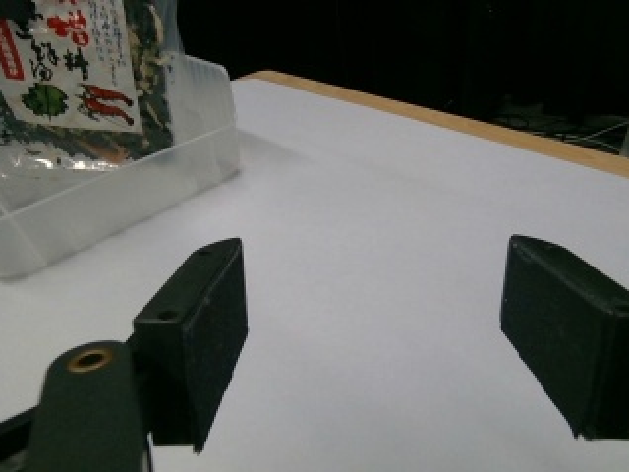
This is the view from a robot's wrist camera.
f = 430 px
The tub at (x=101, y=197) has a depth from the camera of 13 in.
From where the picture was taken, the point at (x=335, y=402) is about 8 in away.
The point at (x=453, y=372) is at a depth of 8 in.
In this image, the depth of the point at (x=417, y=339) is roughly 9 in.
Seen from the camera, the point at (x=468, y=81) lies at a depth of 62 in.
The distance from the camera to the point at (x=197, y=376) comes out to 3 in.
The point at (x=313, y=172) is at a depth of 16 in.
